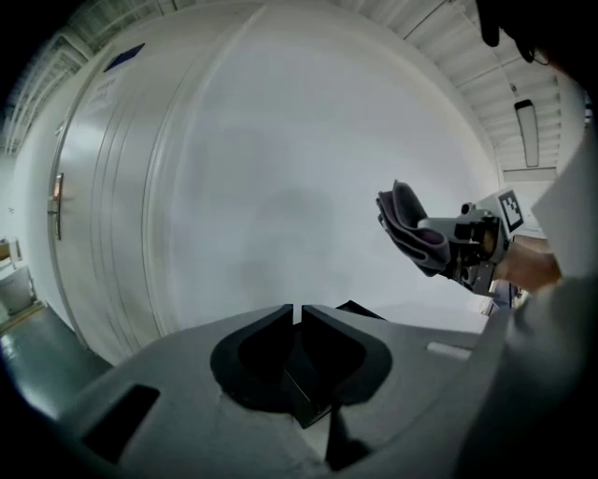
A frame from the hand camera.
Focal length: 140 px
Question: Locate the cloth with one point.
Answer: (411, 225)

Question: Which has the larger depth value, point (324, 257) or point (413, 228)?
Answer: Point (324, 257)

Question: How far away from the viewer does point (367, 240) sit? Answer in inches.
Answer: Roughly 16.0 inches

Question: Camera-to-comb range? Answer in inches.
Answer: Can't see any comb

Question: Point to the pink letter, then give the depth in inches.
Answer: Pink letter not found

